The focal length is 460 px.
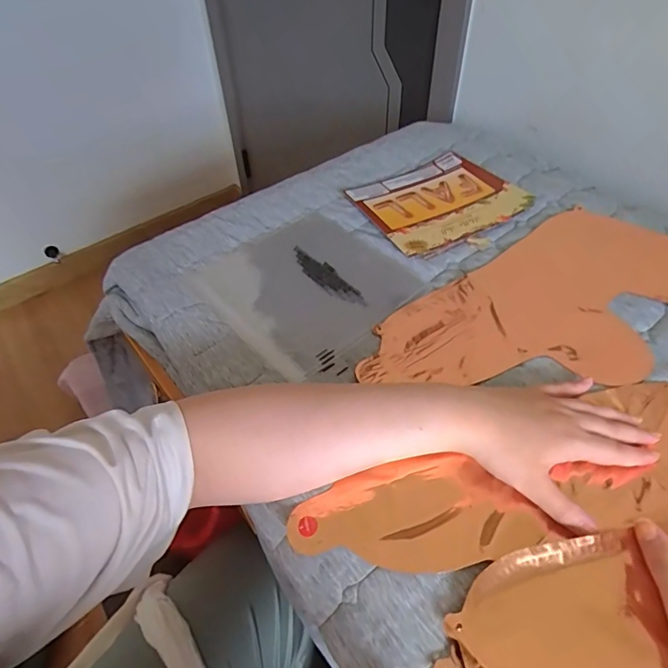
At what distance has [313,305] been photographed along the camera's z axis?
0.514m

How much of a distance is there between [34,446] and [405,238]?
0.439 metres

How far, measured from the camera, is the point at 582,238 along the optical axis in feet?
2.008

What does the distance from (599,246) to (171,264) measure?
1.788ft

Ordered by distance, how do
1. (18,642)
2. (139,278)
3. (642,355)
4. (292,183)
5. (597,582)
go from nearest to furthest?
(18,642)
(597,582)
(642,355)
(139,278)
(292,183)

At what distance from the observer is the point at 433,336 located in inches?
18.80

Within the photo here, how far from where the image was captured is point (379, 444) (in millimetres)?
363

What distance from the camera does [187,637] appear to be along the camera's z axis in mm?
473

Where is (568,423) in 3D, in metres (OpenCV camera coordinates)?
(0.188, 0.072, 0.373)

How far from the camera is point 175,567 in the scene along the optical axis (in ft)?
1.959

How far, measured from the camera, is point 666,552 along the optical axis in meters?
0.319

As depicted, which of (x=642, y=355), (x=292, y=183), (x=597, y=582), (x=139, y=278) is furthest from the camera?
(x=292, y=183)

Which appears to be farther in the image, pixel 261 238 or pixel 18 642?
pixel 261 238

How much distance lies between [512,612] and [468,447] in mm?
112

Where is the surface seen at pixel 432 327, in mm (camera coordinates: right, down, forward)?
(102, -6, 482)

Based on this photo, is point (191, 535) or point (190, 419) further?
point (191, 535)

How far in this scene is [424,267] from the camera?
0.550m

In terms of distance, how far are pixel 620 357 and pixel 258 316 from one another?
365 mm

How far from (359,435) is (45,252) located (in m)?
1.476

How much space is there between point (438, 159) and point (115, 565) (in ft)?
2.122

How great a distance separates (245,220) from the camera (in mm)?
610

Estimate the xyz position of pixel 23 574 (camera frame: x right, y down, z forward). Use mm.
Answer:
(-183, 142, 273)

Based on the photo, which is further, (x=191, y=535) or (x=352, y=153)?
(x=352, y=153)
